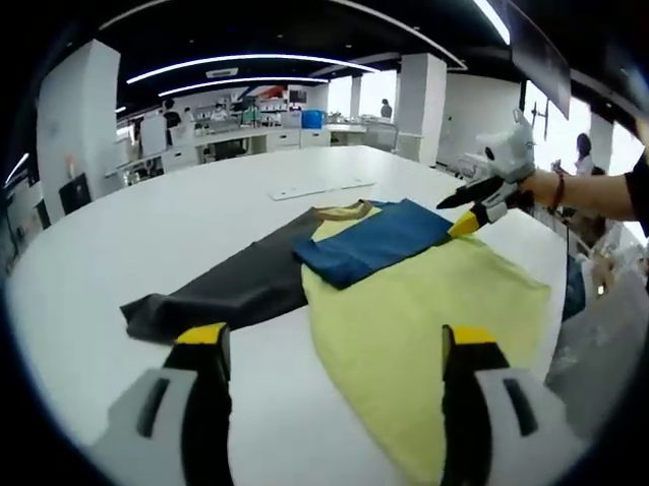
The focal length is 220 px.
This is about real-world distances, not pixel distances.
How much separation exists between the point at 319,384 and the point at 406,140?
148.82 inches

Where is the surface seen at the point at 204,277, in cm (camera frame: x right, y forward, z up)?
(-16.6, 26.3, -4.8)

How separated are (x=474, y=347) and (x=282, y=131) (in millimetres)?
2505

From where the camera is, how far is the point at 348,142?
3028 millimetres

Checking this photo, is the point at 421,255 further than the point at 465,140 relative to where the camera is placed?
No

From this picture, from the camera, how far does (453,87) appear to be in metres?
3.264

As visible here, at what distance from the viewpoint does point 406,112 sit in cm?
357.6

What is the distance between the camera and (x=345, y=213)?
16.38 inches

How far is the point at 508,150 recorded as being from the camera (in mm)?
192

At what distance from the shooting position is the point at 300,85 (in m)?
5.651

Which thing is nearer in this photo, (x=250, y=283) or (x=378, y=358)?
(x=378, y=358)

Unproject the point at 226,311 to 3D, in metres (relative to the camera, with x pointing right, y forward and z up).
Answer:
(-0.107, 0.208, -0.075)

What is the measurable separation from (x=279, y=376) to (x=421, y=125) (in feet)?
14.565

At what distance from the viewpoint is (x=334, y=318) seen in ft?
0.723

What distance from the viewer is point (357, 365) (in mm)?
174

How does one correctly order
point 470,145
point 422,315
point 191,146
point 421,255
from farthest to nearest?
point 470,145 > point 191,146 > point 421,255 > point 422,315

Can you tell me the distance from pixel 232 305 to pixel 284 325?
6.2 cm

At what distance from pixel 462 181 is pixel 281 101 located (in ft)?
20.187

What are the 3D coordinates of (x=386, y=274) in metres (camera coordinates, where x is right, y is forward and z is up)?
(0.082, 0.277, -0.042)

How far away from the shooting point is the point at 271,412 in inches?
5.25

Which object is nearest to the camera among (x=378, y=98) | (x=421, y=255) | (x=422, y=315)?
(x=422, y=315)

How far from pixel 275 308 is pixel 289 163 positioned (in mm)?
677

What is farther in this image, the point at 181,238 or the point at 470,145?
the point at 470,145
